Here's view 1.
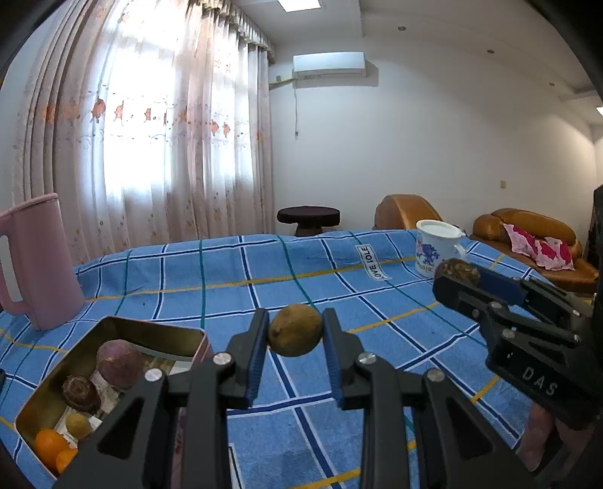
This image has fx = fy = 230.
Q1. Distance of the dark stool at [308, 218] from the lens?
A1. ~2.074 m.

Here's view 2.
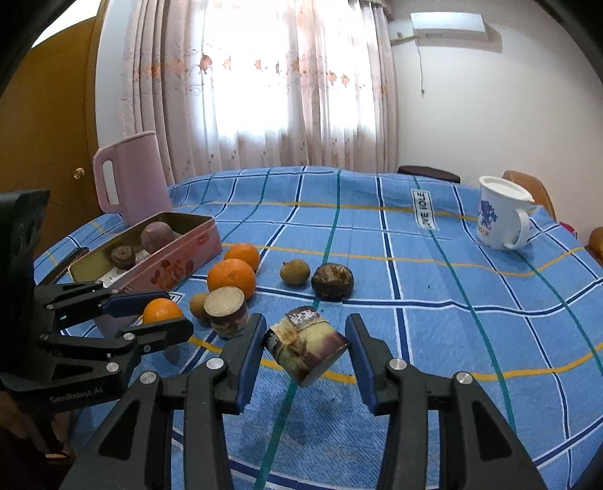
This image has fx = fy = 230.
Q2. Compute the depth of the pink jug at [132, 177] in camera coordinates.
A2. ~0.399 m.

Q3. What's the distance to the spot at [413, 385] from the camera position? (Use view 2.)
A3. ~0.064 m.

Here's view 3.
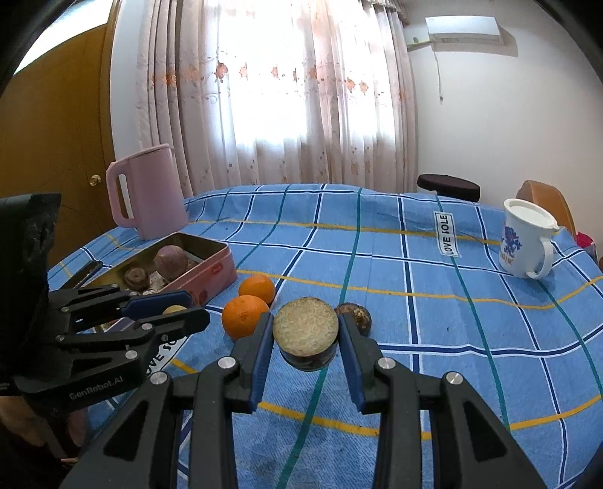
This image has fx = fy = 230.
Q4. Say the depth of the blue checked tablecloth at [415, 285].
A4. ~0.253 m.

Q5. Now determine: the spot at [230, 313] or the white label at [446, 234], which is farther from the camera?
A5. The white label at [446, 234].

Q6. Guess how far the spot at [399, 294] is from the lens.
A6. ~0.243 m.

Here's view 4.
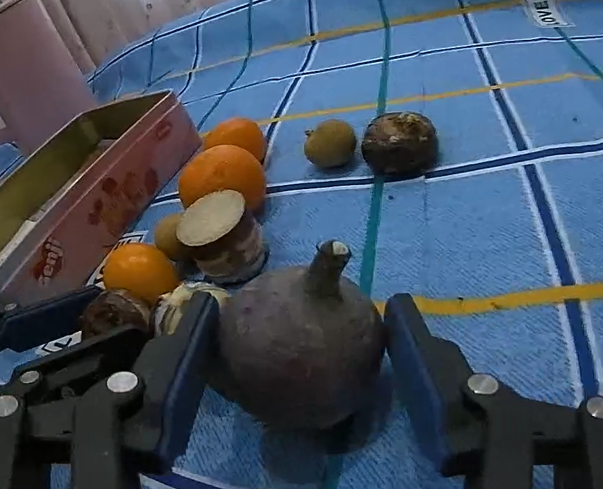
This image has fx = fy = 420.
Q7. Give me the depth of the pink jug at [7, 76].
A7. ~0.413 m.

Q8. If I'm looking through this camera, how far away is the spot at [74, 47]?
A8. ~0.935 m.

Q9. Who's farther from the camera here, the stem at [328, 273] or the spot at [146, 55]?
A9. The spot at [146, 55].

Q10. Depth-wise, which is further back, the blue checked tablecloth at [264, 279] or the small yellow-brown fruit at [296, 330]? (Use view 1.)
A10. The blue checked tablecloth.

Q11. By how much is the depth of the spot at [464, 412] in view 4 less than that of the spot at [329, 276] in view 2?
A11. 0.135 m.

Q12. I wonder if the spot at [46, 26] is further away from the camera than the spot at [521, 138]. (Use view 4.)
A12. Yes.

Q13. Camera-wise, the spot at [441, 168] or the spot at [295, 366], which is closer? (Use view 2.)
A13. The spot at [295, 366].

